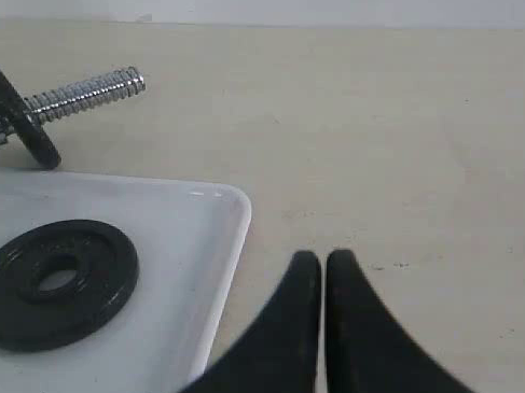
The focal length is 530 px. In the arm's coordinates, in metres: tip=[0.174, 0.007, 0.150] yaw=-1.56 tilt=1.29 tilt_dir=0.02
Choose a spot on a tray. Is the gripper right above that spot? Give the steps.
Tray: at (194, 265)
Going straight down, the gripper lands: below the picture
Gap right in the picture ~ -0.083 m
Gap up in the picture ~ 0.145 m
Picture right, in the arm's axes = (cos(yaw), sin(yaw)) = (cos(-1.56), sin(-1.56)) = (0.011, -1.000)
Picture up, in the arm's axes = (-sin(yaw), cos(yaw)) = (1.000, 0.011)
Move = gap right * picture right + gap up * picture up = -0.083 * (0.011, -1.000) + 0.145 * (1.000, 0.011) = (0.144, 0.085) m
New position = tip + move = (0.174, 0.007) + (0.144, 0.085) = (0.318, 0.092) m
Distance to move = sqrt(0.144**2 + 0.085**2) = 0.167 m
Lined up (within 0.02 m)? 0.167 >= 0.02, so no
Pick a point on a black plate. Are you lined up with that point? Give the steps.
Black plate: at (56, 283)
Going straight down, the gripper lands: below the picture
Gap right in the picture ~ -0.163 m
Gap up in the picture ~ 0.132 m
Picture right, in the arm's axes = (cos(yaw), sin(yaw)) = (cos(-1.56), sin(-1.56)) = (0.011, -1.000)
Picture up, in the arm's axes = (-sin(yaw), cos(yaw)) = (1.000, 0.011)
Move = gap right * picture right + gap up * picture up = -0.163 * (0.011, -1.000) + 0.132 * (1.000, 0.011) = (0.130, 0.164) m
New position = tip + move = (0.174, 0.007) + (0.130, 0.164) = (0.304, 0.171) m
Distance to move = sqrt(0.130**2 + 0.164**2) = 0.209 m
Lined up (within 0.02 m)? 0.209 >= 0.02, so no
